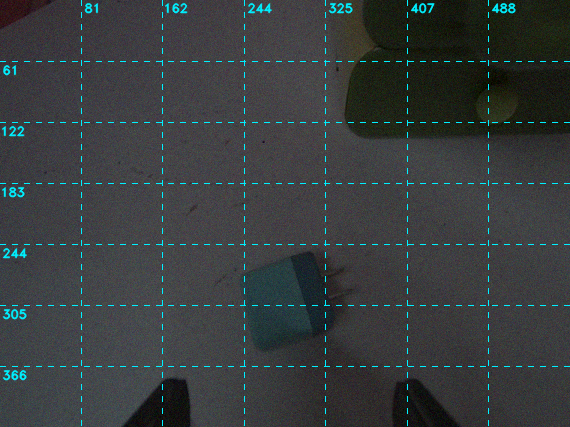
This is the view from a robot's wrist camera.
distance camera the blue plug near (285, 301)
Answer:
17.4 cm
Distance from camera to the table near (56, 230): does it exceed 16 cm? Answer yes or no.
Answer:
Yes
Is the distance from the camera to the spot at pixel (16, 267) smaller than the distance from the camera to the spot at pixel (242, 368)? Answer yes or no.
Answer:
No
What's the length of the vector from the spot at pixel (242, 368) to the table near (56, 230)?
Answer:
16.1 cm
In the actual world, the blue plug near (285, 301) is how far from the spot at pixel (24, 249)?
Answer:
18.6 cm
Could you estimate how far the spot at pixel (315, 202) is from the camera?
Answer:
22.8 cm
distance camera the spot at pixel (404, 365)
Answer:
17.5 cm
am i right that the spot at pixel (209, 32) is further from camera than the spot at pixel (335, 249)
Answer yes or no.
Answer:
Yes
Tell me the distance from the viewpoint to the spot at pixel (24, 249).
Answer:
22.3 cm
